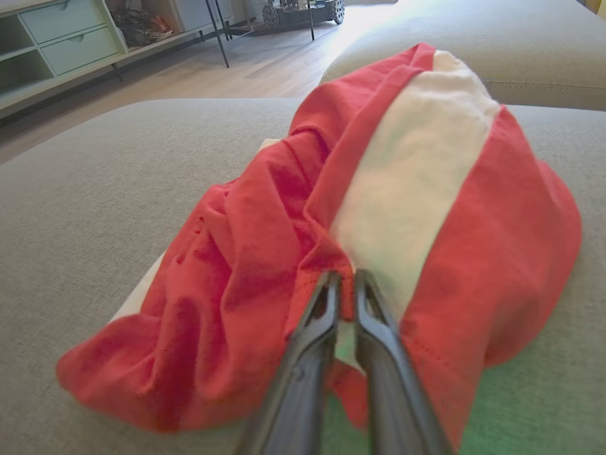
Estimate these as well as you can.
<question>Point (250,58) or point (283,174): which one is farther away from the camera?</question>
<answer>point (250,58)</answer>
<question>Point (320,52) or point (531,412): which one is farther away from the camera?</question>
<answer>point (320,52)</answer>
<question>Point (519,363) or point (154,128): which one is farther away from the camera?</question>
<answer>point (154,128)</answer>
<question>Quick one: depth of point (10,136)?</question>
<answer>1.675 metres</answer>
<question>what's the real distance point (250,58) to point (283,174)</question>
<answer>2.167 metres</answer>
